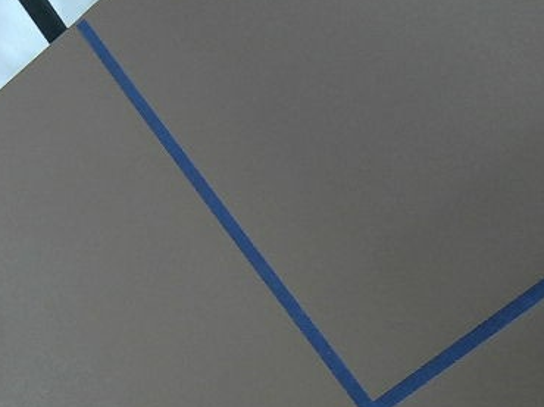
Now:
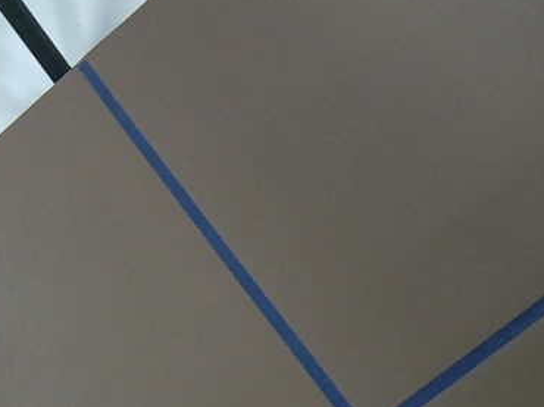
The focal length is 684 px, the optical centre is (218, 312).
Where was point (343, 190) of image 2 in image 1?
[350, 156]
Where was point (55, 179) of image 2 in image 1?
[50, 143]
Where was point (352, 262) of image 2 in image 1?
[358, 231]
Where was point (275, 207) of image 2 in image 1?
[280, 174]
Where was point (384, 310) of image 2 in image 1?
[391, 281]
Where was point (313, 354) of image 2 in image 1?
[317, 326]
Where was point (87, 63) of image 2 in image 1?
[85, 23]
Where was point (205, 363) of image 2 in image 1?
[204, 334]
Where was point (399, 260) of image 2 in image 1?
[407, 230]
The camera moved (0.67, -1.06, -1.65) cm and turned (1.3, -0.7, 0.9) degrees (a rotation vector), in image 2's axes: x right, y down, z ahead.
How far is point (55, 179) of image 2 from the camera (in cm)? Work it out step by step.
In image 1: (50, 143)
Lens distortion: small
Without the rotation = (50, 143) rotated by (-1.3, 0.7, -0.9) degrees = (57, 162)
Disparity in y = 162 − 179 = -17 px
Pixels from centre = 162 − 312 = -150 px
Depth = (focal length × move down − pixels from centre × move ahead) / disparity = (684 × (-1.06) − (-150) × (-1.65)) / (-17) = (-725.04 − 247.5) / (-17) = -972.54 / (-17) = 57.2 cm
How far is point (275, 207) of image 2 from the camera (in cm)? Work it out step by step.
In image 1: (280, 174)
Lens distortion: small
Without the rotation = (280, 174) rotated by (-1.3, 0.7, -0.9) degrees = (286, 189)
Disparity in y = 189 − 207 = -18 px
Pixels from centre = 189 − 312 = -123 px
Depth = (focal length × move down − pixels from centre × move ahead) / disparity = (684 × (-1.06) − (-123) × (-1.65)) / (-18) = (-725.04 − 202.95) / (-18) = -927.99 / (-18) = 51.6 cm
